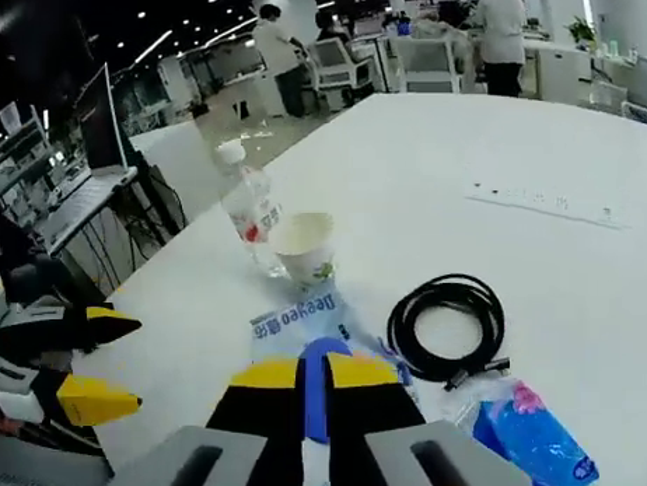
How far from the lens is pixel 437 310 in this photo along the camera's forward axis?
27.9cm

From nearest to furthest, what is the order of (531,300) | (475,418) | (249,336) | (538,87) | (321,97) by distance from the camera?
(475,418) → (531,300) → (249,336) → (538,87) → (321,97)

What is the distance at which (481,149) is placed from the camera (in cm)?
50.1

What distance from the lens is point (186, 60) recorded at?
4.677 meters

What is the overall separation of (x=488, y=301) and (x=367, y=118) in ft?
2.217

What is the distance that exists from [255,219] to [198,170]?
5.995ft

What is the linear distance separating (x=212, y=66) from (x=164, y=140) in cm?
450.9

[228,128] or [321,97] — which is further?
[228,128]

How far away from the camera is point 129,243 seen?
61.25 inches

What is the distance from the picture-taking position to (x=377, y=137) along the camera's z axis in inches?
25.63

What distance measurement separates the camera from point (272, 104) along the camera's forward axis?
403.5cm

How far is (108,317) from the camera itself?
0.184 m

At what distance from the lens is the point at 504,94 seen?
1951 millimetres

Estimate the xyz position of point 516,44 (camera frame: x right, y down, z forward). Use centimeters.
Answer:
(153.1, -152.3, 155.3)

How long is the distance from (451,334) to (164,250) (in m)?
0.502

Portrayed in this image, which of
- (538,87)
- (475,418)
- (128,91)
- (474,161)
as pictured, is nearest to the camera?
(475,418)

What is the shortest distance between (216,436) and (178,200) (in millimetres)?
2038

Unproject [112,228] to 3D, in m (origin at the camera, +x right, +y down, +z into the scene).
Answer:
(-1.253, -0.072, 1.445)

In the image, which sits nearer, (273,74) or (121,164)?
(121,164)

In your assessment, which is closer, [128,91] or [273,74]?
[273,74]

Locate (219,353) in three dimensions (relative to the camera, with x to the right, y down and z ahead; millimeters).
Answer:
(-116, 125, 303)

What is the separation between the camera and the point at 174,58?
14.971 ft

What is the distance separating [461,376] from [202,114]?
249.65 inches
